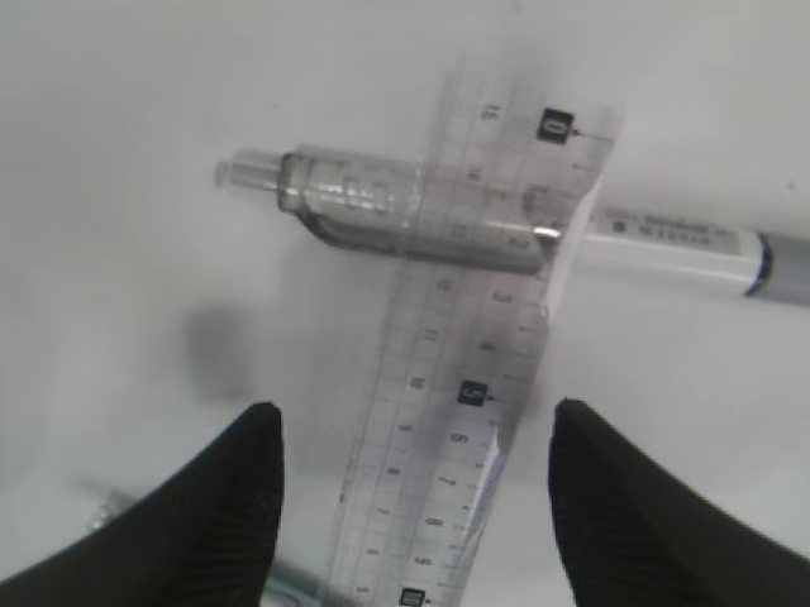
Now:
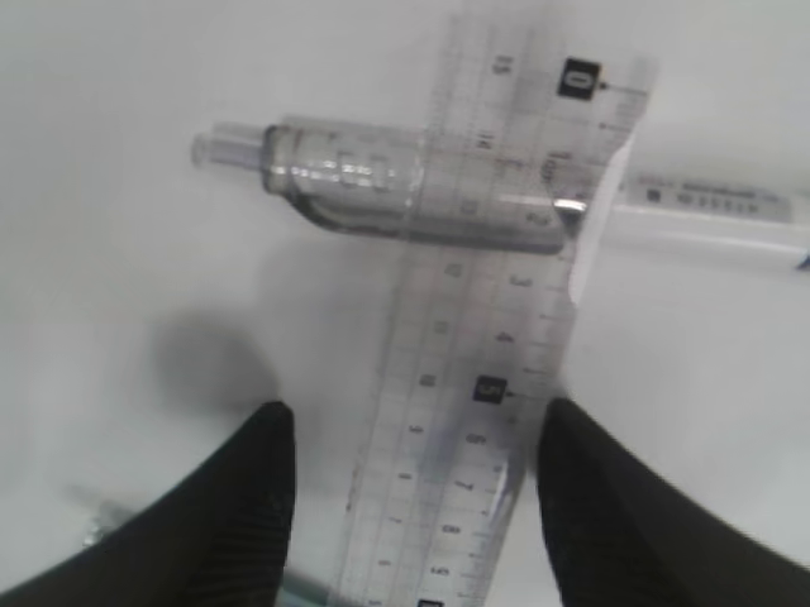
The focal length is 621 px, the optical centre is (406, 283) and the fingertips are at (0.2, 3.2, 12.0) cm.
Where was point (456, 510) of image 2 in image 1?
[439, 504]
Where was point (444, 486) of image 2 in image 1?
[430, 481]
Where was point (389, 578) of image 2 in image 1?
[376, 567]
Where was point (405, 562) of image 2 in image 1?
[391, 552]
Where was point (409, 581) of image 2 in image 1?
[394, 570]
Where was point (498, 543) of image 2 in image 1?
[477, 536]
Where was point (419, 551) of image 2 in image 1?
[405, 542]
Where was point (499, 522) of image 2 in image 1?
[479, 517]
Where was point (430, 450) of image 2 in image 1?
[417, 447]
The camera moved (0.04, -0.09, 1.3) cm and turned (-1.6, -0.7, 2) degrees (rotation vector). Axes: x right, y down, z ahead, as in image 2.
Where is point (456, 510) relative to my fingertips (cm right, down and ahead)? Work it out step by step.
Same point in image 1: (439, 504)
Lens distortion: small
Without the rotation = (439, 504) rotated by (1.6, 0.7, -2) degrees = (454, 483)
Parallax in y = 483 - 510 = -27 px
Pixels from centre = 483 - 283 = 200 px
Depth = (focal length * move down - pixels from centre * move ahead) / parallax = (621 * (-0.09) - 200 * 1.3) / (-27) = (-55.89 - 260) / (-27) = -315.89 / (-27) = 11.7 cm
Right of the camera = (x - centre x) * depth / focal length = (456 - 406) * 11.7 / 621 = 0.9 cm
Down from the camera = (y - centre y) * depth / focal length = (510 - 283) * 11.7 / 621 = 4.3 cm
From the fingertips = (right, down, depth) - fingertips = (0.9, 4.3, 11.7) - (0.2, 3.2, 12.0) = (0.7, 1.1, -0.3) cm
Is that point where the fingertips would close? yes
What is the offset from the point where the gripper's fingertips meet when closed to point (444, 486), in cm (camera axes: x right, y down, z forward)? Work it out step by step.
Same point in image 1: (430, 481)
Lens distortion: small
Without the rotation = (430, 481) rotated by (1.6, 0.7, -2) degrees = (444, 461)
Parallax in y = 461 - 486 = -25 px
Pixels from centre = 461 - 283 = 178 px
Depth = (focal length * move down - pixels from centre * move ahead) / parallax = (621 * (-0.09) - 178 * 1.3) / (-25) = (-55.89 - 231.4) / (-25) = -287.29 / (-25) = 11.5 cm
Right of the camera = (x - centre x) * depth / focal length = (444 - 406) * 11.5 / 621 = 0.7 cm
Down from the camera = (y - centre y) * depth / focal length = (486 - 283) * 11.5 / 621 = 3.8 cm
From the fingertips = (right, down, depth) - fingertips = (0.7, 3.8, 11.5) - (0.2, 3.2, 12.0) = (0.5, 0.6, -0.5) cm
Is that point where the fingertips would close? yes
